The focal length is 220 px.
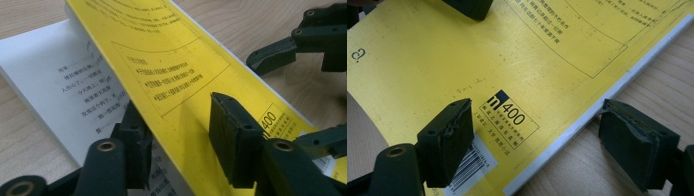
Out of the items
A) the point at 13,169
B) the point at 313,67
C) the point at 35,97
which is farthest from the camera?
the point at 313,67

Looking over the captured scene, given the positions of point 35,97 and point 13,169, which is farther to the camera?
point 35,97

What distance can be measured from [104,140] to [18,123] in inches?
3.36

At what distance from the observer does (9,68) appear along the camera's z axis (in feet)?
0.441

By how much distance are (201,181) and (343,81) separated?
0.241 meters

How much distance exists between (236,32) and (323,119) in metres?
0.116

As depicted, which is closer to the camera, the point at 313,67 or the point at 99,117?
the point at 99,117

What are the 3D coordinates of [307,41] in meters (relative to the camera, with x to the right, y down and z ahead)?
(0.109, -0.046, 0.185)

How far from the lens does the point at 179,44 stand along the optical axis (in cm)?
17.2

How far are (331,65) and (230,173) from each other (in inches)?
7.08

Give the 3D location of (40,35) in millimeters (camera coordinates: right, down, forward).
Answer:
(-99, -47, 154)

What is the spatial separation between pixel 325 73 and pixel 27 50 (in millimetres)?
284

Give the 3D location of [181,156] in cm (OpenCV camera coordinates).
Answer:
(0.3, 2.4, 8.8)

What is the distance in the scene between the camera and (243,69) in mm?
189

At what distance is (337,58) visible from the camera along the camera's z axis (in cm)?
19.5

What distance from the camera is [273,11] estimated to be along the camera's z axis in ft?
0.897

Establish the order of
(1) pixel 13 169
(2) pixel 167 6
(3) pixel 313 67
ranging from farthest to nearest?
(3) pixel 313 67, (2) pixel 167 6, (1) pixel 13 169

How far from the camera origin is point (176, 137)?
0.303 feet

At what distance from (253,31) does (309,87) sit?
0.262 ft

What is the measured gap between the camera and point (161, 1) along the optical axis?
197 millimetres

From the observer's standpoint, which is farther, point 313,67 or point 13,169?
point 313,67

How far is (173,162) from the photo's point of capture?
8.4 centimetres

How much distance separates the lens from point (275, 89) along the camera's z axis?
208 millimetres
